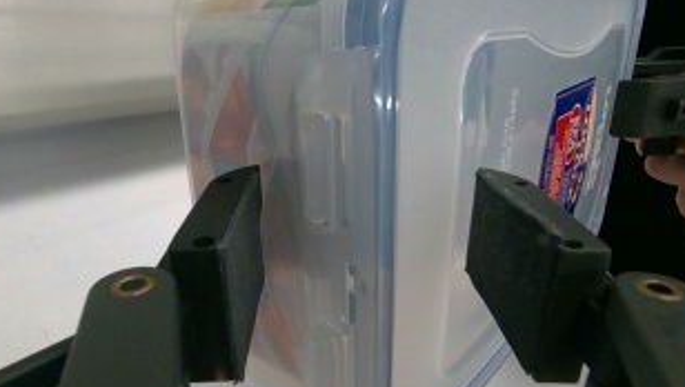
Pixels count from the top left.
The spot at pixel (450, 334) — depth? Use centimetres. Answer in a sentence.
The spot at pixel (450, 334) lies at roughly 14.8 centimetres from the camera.
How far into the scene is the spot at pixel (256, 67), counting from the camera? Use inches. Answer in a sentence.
From the viewpoint of this photo, the spot at pixel (256, 67) is 4.3 inches away.
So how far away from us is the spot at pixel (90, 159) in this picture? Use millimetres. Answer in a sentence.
Relative to the camera, the spot at pixel (90, 159) sits at a depth of 244 millimetres.
